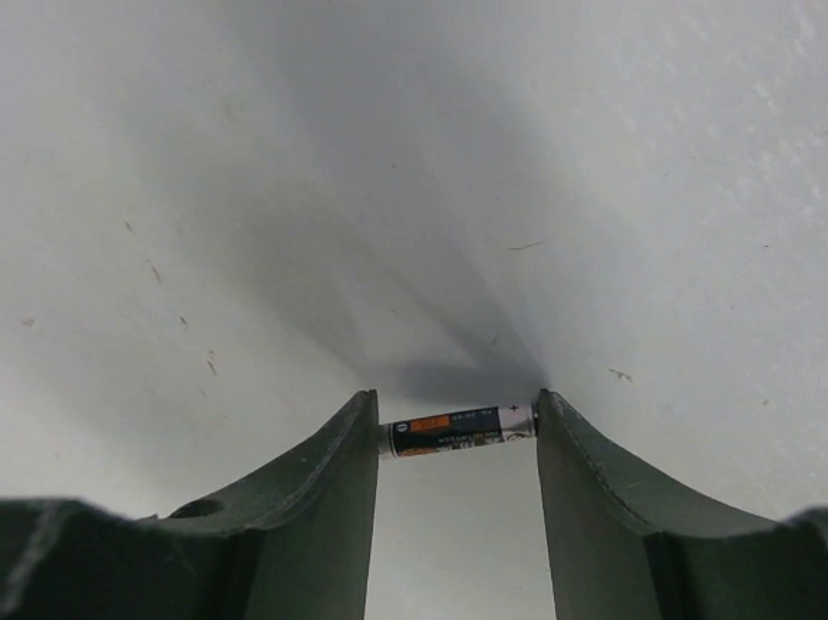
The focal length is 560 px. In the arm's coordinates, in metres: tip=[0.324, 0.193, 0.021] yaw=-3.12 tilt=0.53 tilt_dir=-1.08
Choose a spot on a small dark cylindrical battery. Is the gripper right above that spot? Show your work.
Small dark cylindrical battery: pixel (485, 425)
Going straight down, the gripper lands at: (460, 407)
Offset right in the picture ≈ 0.008 m
Offset up in the picture ≈ -0.003 m
Picture right, in the arm's axes = (cos(yaw), sin(yaw)) = (cos(-3.12), sin(-3.12)) = (-1.000, -0.022)
Picture up, in the arm's axes = (-sin(yaw), cos(yaw)) = (0.022, -1.000)
Move = offset right × picture right + offset up × picture up = 0.008 × (-1.000, -0.022) + (-0.003) × (0.022, -1.000) = (-0.008, 0.003) m
Target = tip + move = (0.324, 0.193) + (-0.008, 0.003) = (0.316, 0.196) m
Distance to move = √((-0.008)² + 0.003²) = 0.009 m
Lined up (within 0.02 m)? 0.009 < 0.02, so yes
